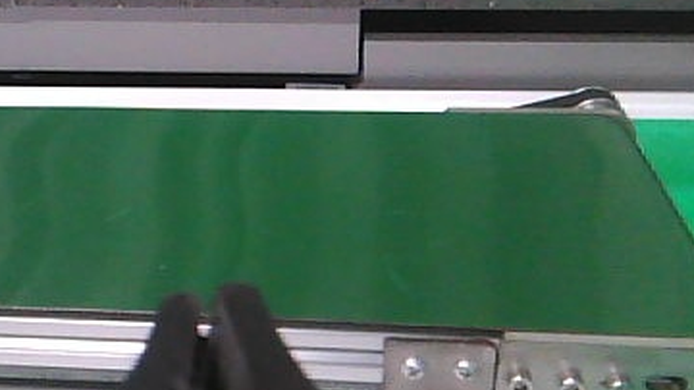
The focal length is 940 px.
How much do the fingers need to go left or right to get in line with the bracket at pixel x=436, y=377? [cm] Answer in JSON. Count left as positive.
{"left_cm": -6.9}

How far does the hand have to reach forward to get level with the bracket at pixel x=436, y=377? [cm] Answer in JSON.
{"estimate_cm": 14.3}

